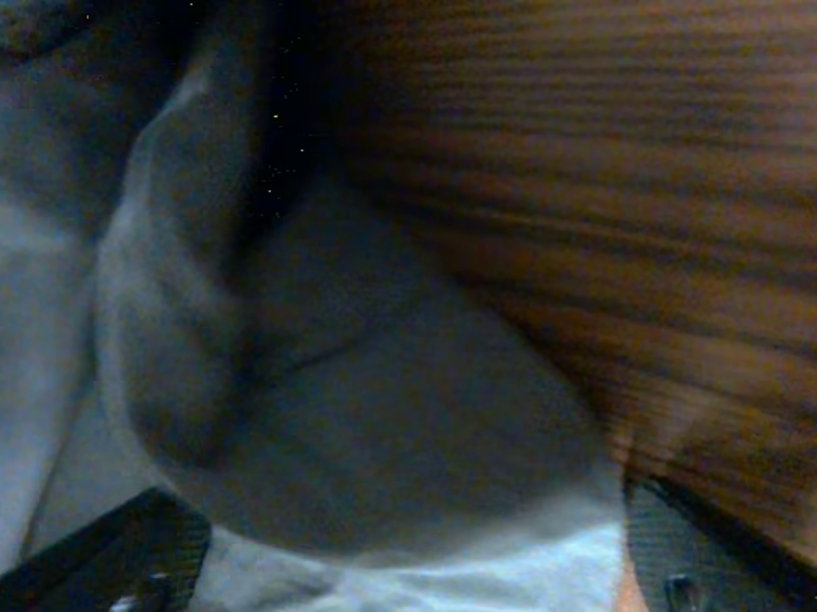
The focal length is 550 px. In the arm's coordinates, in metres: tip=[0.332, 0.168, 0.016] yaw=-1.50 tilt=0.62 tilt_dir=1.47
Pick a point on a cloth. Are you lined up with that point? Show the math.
Cloth: pixel (336, 391)
Where the gripper would land if it went straight down: (414, 507)
Error right in the picture ≈ -0.018 m
Error up in the picture ≈ 0.017 m
Picture right, in the arm's axes = (cos(yaw), sin(yaw)) = (cos(-1.50), sin(-1.50)) = (0.071, -0.997)
Picture up, in the arm's axes = (-sin(yaw), cos(yaw)) = (0.997, 0.071)
Move = error right × picture right + error up × picture up = -0.018 × (0.071, -0.997) + 0.017 × (0.997, 0.071) = (0.016, 0.019) m
Target = tip + move = (0.332, 0.168) + (0.016, 0.019) = (0.348, 0.187) m
Length of the move = √(0.016² + 0.019²) = 0.025 m
Lined up (within 0.02 m)? 0.025 ≥ 0.02, so no
